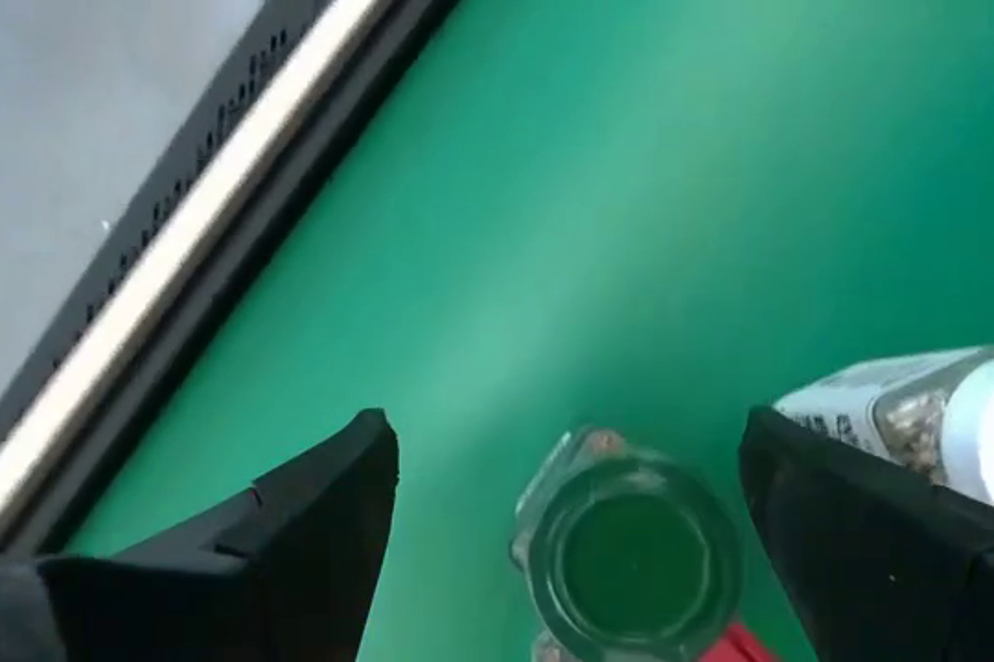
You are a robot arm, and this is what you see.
What's the straight-line gap from fingertip to the white-lidded jar (meters)? Leave out the unit.
0.092
